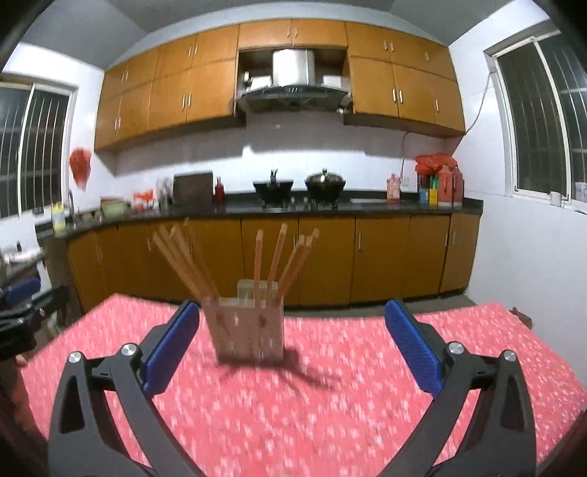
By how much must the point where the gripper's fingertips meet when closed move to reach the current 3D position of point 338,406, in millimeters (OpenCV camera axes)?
(69, 217, 140)

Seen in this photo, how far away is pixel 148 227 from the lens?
1484mm

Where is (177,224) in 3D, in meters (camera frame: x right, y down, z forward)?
(-0.827, -0.111, 1.474)

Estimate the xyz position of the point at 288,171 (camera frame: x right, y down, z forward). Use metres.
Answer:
(-0.040, -0.596, 1.933)

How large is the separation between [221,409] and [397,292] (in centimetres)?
162.6

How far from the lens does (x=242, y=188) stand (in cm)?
197.1

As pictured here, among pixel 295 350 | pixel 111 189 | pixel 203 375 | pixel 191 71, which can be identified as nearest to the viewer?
pixel 203 375

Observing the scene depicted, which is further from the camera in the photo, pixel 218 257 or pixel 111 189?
pixel 111 189

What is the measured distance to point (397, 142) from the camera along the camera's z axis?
1.842 m

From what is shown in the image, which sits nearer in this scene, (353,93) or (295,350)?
(295,350)

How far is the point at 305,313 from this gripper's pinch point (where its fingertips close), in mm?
1572

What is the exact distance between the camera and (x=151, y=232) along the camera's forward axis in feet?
4.895

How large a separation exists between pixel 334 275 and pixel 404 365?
1224 mm

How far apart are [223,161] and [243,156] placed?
0.193 meters

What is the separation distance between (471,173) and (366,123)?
1.071 metres

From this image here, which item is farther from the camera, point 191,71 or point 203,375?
point 191,71

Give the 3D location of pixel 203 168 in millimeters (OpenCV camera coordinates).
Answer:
(-837, -663, 1938)

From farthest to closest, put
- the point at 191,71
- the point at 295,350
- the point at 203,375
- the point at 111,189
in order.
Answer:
the point at 111,189 > the point at 191,71 > the point at 295,350 > the point at 203,375

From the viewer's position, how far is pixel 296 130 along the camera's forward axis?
1850mm

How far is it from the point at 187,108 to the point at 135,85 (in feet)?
2.531

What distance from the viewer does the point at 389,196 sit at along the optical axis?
6.164 ft

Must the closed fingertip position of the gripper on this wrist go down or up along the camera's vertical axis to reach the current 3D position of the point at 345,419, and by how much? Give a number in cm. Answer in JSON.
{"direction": "down", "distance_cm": 22.3}

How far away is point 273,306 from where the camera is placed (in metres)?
0.322

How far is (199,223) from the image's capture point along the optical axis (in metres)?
1.472

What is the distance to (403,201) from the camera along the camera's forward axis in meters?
1.827

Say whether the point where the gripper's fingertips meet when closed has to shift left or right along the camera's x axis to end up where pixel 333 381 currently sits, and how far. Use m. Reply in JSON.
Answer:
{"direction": "right", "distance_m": 0.068}

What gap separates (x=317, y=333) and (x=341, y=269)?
44.16 inches
